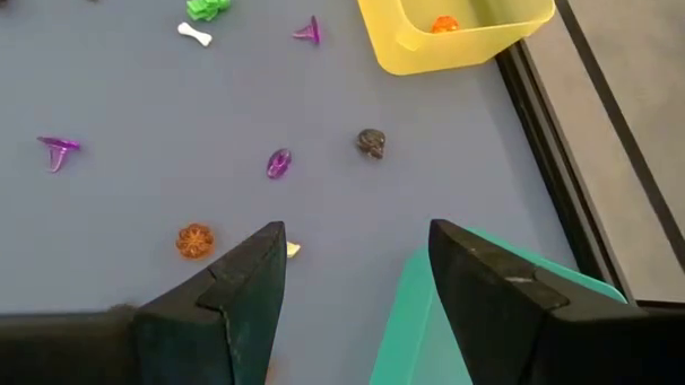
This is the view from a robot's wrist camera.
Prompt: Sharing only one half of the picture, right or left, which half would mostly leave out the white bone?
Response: Right.

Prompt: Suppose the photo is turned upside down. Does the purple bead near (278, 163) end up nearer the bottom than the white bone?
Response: No.

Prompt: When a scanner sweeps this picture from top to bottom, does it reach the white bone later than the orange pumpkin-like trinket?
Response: No.

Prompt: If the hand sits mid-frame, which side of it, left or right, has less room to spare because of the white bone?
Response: Left.

